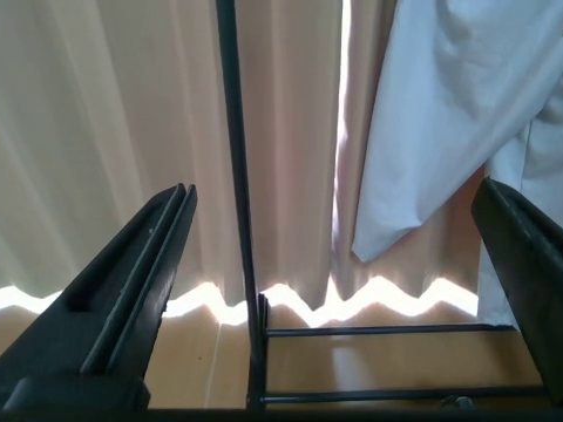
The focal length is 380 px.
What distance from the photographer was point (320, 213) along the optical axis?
0.816 metres

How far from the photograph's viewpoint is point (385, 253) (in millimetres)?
900

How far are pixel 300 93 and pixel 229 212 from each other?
29.4cm

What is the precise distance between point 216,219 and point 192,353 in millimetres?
331

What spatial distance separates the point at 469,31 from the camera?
1.659ft

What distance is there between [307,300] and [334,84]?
0.546 metres

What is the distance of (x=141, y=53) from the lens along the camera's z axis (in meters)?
0.648

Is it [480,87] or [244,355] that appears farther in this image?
[244,355]

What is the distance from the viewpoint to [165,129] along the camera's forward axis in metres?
0.738

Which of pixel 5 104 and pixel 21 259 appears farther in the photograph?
pixel 21 259

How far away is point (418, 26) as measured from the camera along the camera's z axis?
22.31 inches

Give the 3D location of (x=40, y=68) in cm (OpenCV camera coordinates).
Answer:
(-42.5, -25.2, 69.7)

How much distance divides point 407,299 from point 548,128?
1.882 feet

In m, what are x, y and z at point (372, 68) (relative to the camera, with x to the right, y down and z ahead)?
(0.151, -0.239, 0.631)

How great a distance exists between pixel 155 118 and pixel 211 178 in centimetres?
15.2

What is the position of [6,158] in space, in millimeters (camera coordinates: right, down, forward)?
(-550, -105, 793)

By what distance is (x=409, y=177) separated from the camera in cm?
65.5

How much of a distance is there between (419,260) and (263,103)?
1.664 feet

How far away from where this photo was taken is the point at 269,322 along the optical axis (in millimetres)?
968

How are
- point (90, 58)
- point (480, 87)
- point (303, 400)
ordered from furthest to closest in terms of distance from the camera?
point (303, 400)
point (90, 58)
point (480, 87)

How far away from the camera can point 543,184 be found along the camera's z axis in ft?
1.750

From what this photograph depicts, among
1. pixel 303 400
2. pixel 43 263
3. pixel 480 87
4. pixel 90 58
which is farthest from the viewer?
pixel 43 263

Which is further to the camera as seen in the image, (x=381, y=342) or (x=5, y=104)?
(x=381, y=342)
